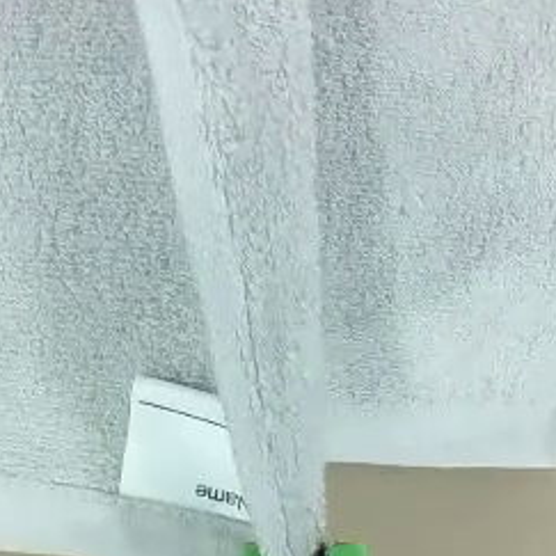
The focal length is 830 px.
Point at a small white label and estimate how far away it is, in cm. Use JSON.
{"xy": [175, 458], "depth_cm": 21.7}
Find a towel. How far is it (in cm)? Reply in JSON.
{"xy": [241, 117], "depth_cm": 14.6}
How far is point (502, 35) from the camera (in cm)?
18.7
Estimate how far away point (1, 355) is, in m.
0.208
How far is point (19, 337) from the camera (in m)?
0.206
